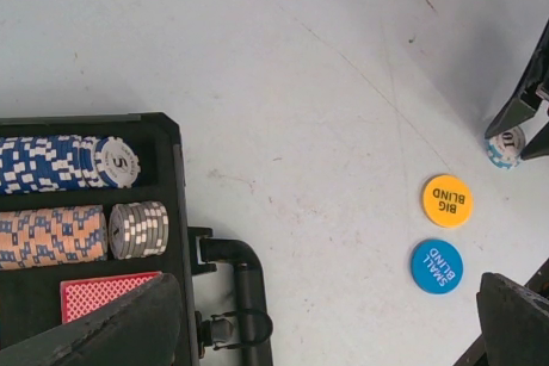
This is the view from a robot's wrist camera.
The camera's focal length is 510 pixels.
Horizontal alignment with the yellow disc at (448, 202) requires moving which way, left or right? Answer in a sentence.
To center on the yellow disc at (448, 202), the arm must translate right.
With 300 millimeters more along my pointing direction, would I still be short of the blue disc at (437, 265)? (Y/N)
N
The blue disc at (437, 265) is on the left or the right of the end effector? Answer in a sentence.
Measured against the claw, the blue disc at (437, 265) lies right.
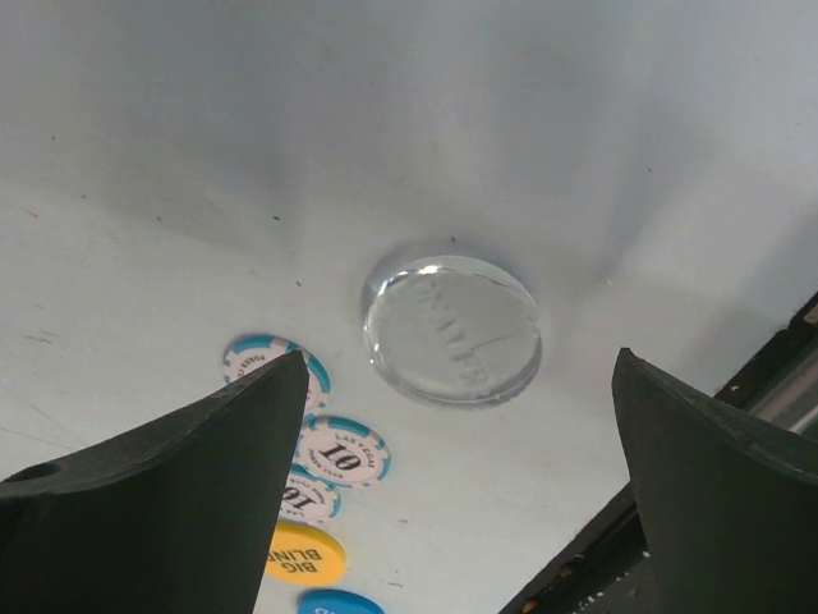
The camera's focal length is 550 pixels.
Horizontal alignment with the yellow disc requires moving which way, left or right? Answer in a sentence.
To center on the yellow disc, the arm must translate left.
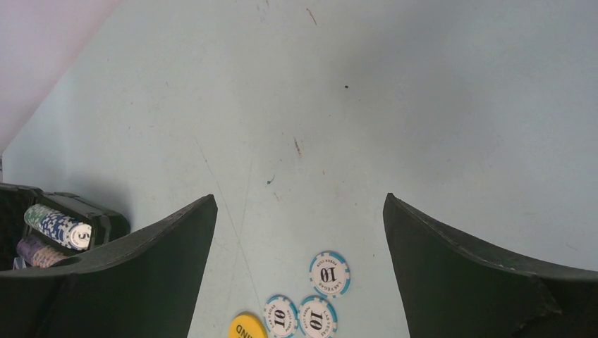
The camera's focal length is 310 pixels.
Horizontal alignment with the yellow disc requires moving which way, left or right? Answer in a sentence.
To center on the yellow disc, the arm must translate left.
